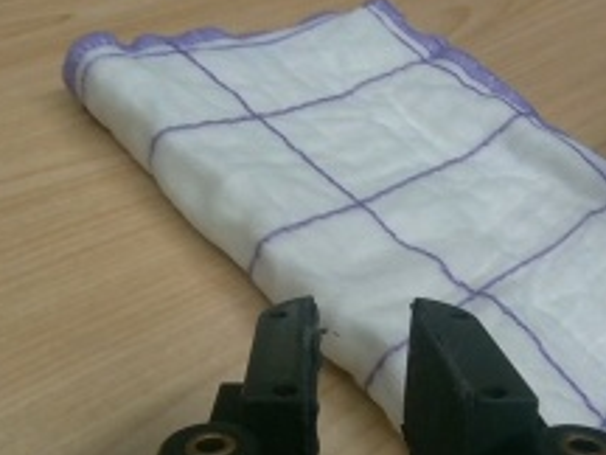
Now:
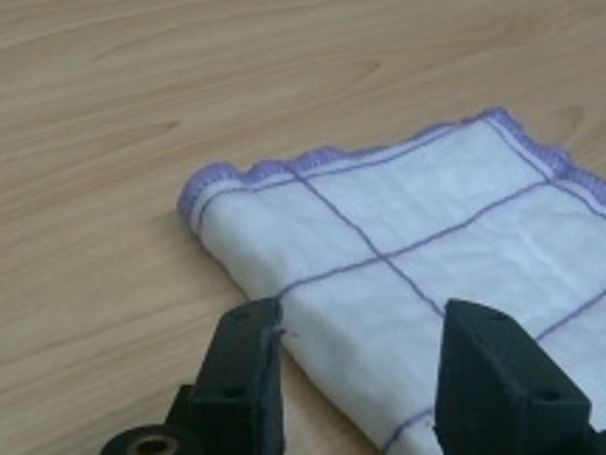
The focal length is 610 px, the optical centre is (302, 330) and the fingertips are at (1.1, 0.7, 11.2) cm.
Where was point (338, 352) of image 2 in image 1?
[203, 182]
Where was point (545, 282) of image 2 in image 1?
[413, 141]
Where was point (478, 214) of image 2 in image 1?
[355, 88]
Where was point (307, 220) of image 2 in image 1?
[184, 82]
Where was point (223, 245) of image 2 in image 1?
[102, 102]
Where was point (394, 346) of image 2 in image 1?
[258, 181]
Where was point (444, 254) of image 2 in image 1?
[318, 117]
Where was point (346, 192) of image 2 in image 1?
[226, 64]
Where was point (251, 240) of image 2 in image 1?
[127, 93]
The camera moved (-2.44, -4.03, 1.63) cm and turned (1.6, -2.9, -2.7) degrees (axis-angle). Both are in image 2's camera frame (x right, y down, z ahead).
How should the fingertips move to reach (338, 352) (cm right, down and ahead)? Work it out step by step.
Match in image 1: (203, 182)
Lens distortion: small
With the camera's turn undone = (203, 182) rotated by (-1.6, 2.9, 2.7) degrees = (242, 197)
Shift in y = 197 - 352 = -155 px
Pixels from centre = 197 - 330 = -133 px
Depth = (focal length · move down - pixels from centre · move ahead) / shift = (610 · (-4.03) - (-133) · 1.63) / (-155) = (-2458.3 - (-216.79)) / (-155) = -2241.51 / (-155) = 14.5 cm
Right of the camera = (x - centre x) · depth / focal length = (338 - 302) · 14.5 / 610 = 0.9 cm
Down from the camera = (y - centre y) · depth / focal length = (352 - 330) · 14.5 / 610 = 0.5 cm
Offset = (right, down, depth) - fingertips = (0.9, 0.5, 14.5) - (1.1, 0.7, 11.2) = (-0.2, -0.2, 3.3) cm
Is that point where the fingertips would close? no
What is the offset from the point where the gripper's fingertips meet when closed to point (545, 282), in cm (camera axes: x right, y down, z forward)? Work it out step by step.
Match in image 1: (413, 141)
Lens distortion: small
With the camera's turn undone = (413, 141) rotated by (-1.6, 2.9, 2.7) degrees = (453, 164)
Shift in y = 164 - 282 = -118 px
Pixels from centre = 164 - 330 = -166 px
Depth = (focal length · move down - pixels from centre · move ahead) / shift = (610 · (-4.03) - (-166) · 1.63) / (-118) = (-2458.3 - (-270.58)) / (-118) = -2187.72 / (-118) = 18.5 cm
Right of the camera = (x - centre x) · depth / focal length = (545 - 302) · 18.5 / 610 = 7.4 cm
Down from the camera = (y - centre y) · depth / focal length = (282 - 330) · 18.5 / 610 = -1.5 cm
Offset = (right, down, depth) - fingertips = (7.4, -1.5, 18.5) - (1.1, 0.7, 11.2) = (6.3, -2.2, 7.3) cm
Is that point where the fingertips would close? no
